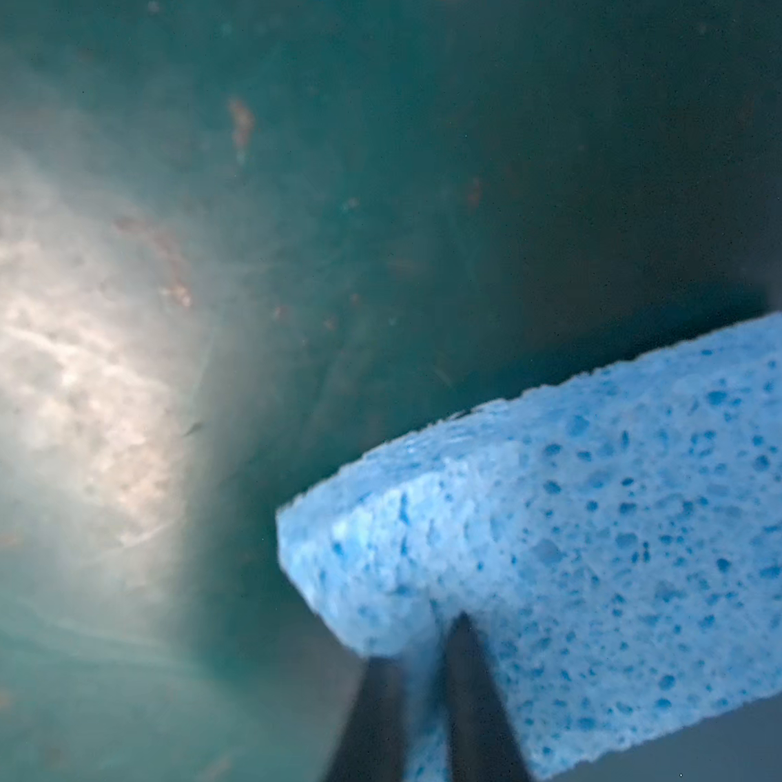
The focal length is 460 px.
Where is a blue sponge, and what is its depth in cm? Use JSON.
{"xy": [658, 519], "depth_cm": 8.7}
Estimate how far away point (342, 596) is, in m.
0.079
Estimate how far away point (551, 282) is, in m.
0.091
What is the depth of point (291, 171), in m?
0.075
